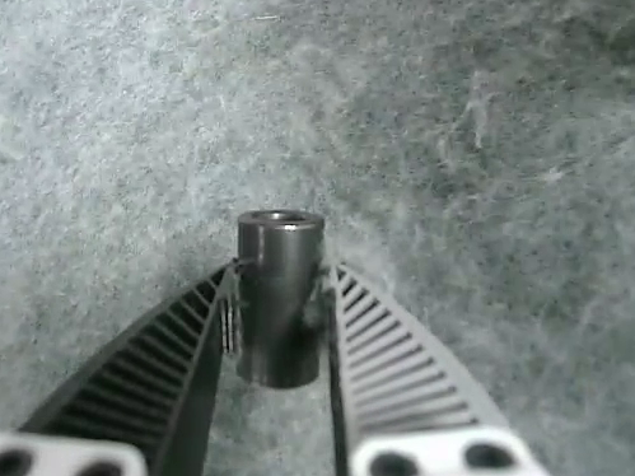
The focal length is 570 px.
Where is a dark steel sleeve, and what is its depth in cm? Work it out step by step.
Position in the image: (280, 241)
Edge pixels: (239, 299), (309, 299)
Span in pixels = 309 − 239 = 70 px
Actual span ≈ 1.6 cm
Depth = focal length × actual span ÷ span in pixels = 570 × 1.6 ÷ 70 = 13.0 cm
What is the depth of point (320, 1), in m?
0.23
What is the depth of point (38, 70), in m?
0.26
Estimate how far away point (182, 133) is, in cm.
22.1
